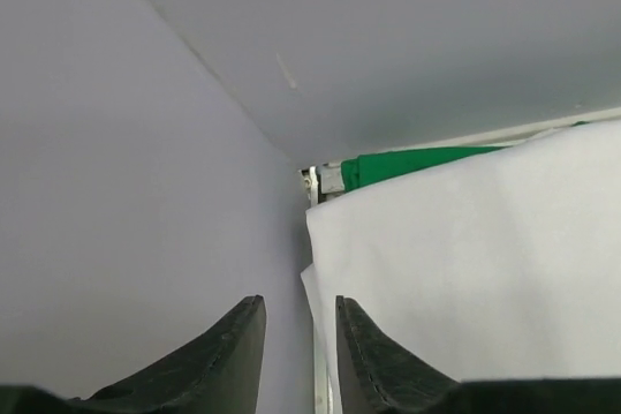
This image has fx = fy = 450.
The lateral correction needed for the white cloth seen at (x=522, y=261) is to the right.
The forward offset of the white cloth from the gripper's fingertips along the gripper's axis is 3 inches.
